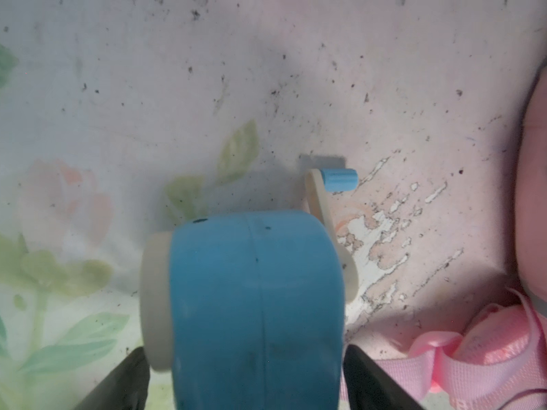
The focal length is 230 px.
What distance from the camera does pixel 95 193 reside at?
9.5 cm

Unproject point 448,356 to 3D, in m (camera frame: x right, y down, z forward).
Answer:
(0.104, 0.086, 0.147)

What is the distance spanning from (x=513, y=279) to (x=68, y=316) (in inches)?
11.16

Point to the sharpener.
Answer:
(254, 301)

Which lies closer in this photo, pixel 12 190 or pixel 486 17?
pixel 12 190

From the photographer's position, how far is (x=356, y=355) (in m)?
0.085

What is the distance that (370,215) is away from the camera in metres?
0.140

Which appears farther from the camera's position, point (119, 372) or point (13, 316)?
point (13, 316)

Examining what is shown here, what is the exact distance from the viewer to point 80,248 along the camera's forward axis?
0.315ft

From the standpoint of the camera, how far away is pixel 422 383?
149 millimetres

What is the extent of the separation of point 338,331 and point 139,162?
10.2 cm

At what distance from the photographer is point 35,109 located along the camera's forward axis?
0.085 metres

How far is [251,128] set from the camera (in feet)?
0.371

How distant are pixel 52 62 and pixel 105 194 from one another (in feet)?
0.169

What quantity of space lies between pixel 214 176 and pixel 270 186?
2.9 cm

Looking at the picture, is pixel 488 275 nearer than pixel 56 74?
No

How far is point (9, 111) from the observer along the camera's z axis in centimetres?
8.2

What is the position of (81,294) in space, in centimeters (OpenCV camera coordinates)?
(-9.4, 4.1, 9.8)
